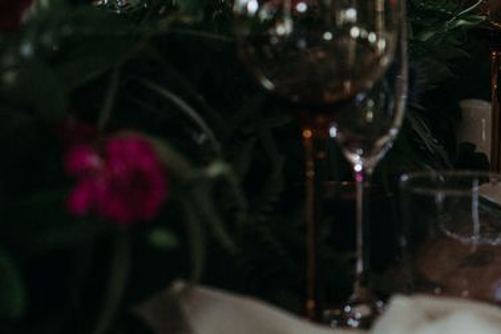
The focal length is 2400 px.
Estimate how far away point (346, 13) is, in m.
1.393
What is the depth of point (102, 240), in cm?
131.1
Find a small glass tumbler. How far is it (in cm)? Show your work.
Pixel: (461, 233)
Opposite edges: (439, 172), (488, 301)
Size in the image = √((488 − 439)² + (301 − 172)²) = 138 px
Physical size ≈ 8.0 cm
Distance = focal length × physical size ÷ size in the image = 2400 × 8.0 ÷ 138 = 139.1 cm
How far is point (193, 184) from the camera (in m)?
1.334
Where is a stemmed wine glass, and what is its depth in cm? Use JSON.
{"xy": [371, 136], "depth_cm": 146.3}
